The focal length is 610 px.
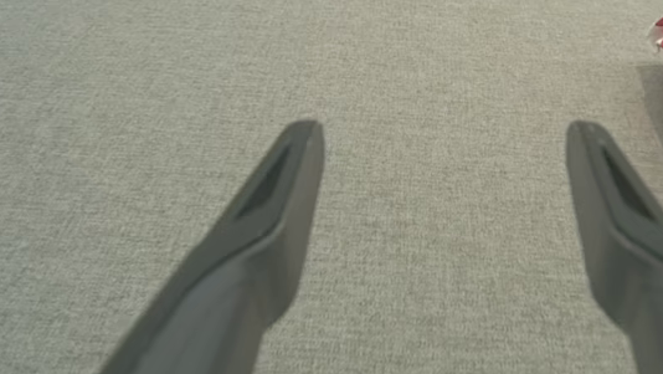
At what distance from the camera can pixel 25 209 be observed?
0.794 ft

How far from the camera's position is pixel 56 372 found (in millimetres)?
199

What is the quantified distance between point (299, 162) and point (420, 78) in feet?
0.690

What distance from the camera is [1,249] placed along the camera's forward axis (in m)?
0.230

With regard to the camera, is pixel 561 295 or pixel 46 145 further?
pixel 46 145

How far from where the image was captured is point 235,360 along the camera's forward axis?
0.077m

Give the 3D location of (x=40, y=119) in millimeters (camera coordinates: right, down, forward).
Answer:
(-124, -30, 280)

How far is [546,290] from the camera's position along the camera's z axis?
0.207 meters

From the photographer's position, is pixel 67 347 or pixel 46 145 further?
pixel 46 145

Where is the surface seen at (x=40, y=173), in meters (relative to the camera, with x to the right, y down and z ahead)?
(-0.112, -0.007, 0.256)

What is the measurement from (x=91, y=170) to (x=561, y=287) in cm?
18.5

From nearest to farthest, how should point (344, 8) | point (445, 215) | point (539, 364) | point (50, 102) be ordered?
point (539, 364) < point (445, 215) < point (50, 102) < point (344, 8)

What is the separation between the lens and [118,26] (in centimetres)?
33.7

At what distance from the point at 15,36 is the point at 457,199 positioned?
9.85 inches

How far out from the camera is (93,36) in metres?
0.330

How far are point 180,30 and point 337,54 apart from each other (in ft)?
0.285

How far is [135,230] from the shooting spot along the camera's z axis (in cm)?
23.3

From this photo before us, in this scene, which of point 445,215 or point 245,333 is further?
point 445,215

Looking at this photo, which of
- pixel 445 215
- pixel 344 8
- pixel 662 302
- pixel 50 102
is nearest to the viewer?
pixel 662 302

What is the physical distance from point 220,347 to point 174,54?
26.3cm

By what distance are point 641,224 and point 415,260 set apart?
0.144 metres

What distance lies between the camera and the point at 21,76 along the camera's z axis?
12.00 inches

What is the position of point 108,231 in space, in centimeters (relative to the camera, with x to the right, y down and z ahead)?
(-7.8, 1.5, 23.3)
